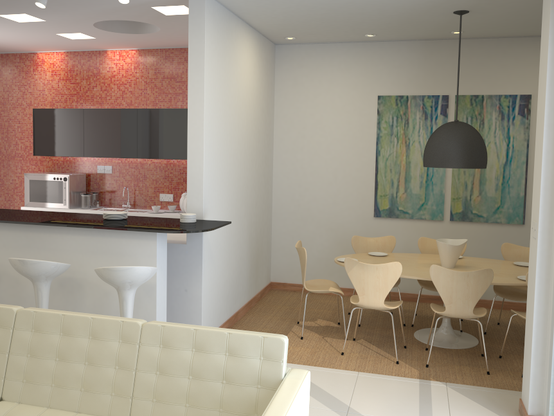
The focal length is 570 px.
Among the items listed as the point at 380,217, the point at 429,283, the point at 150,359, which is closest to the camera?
the point at 150,359

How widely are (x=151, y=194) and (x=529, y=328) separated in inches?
210

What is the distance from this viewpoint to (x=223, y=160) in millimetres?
5507

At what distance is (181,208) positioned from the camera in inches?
295

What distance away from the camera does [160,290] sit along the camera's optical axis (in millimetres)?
4607

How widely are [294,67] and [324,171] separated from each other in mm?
1377

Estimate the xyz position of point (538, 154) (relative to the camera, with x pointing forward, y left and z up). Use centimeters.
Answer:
(388, -176, 36)

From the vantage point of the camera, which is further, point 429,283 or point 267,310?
point 267,310

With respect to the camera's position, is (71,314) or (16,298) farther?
(16,298)

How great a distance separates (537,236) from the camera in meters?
3.82

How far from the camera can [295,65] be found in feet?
23.7

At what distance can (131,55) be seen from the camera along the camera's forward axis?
775cm

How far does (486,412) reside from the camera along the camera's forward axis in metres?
4.17

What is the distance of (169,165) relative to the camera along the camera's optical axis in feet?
25.5

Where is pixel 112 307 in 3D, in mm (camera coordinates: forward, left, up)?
(4653, 1352, -816)

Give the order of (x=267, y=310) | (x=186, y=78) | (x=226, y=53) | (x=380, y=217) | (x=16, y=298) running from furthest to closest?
(x=186, y=78), (x=380, y=217), (x=267, y=310), (x=226, y=53), (x=16, y=298)

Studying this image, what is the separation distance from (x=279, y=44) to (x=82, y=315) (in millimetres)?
5056

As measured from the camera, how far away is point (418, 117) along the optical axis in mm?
6898

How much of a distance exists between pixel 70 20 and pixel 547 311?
17.4 feet

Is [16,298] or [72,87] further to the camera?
[72,87]

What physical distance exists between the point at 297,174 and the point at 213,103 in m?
2.41

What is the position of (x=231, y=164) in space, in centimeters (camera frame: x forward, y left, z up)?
(576, 46, 44)

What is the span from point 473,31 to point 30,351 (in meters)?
5.50
